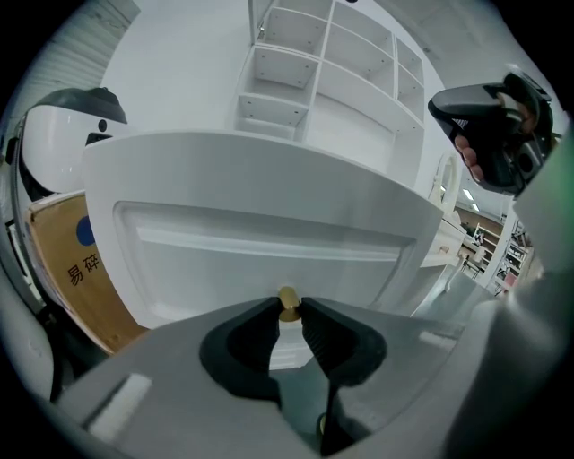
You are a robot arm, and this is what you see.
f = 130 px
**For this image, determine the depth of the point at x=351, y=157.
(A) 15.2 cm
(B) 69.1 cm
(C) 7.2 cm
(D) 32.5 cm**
B

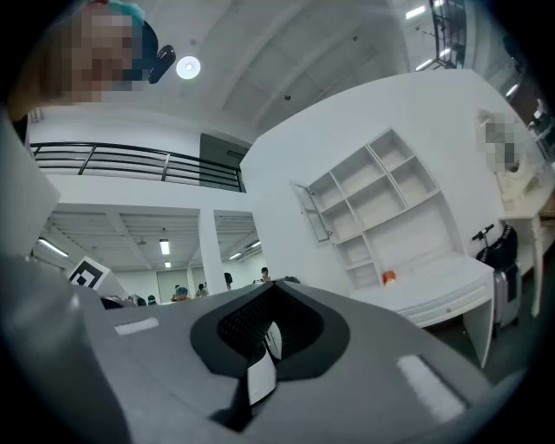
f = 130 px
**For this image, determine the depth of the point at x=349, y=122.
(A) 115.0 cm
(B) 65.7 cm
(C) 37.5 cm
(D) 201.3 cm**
A

